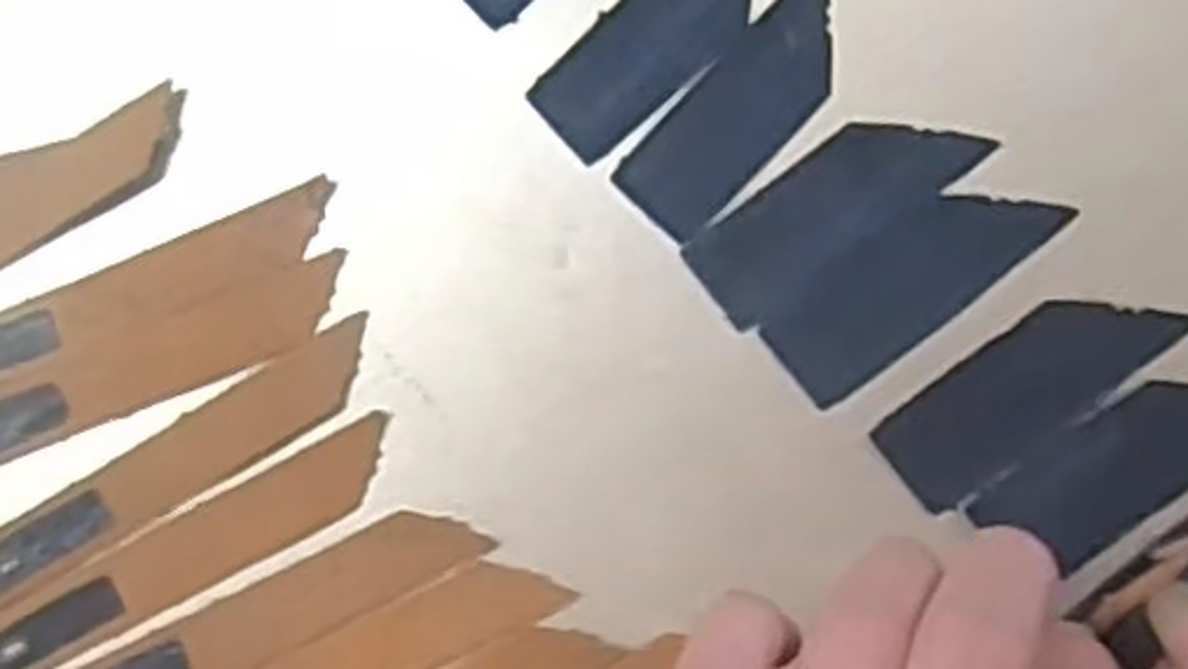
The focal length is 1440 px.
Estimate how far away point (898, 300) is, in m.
0.304
